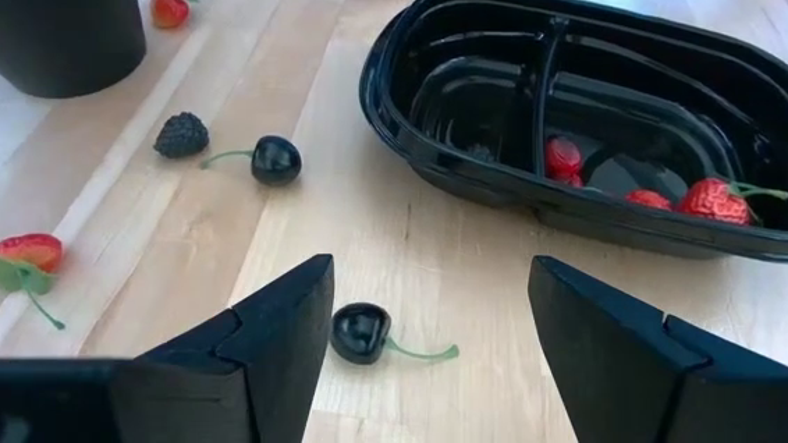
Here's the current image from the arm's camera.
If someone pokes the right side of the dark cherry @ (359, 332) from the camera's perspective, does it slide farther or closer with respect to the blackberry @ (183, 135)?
Closer
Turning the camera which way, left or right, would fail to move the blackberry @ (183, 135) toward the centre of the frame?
Right
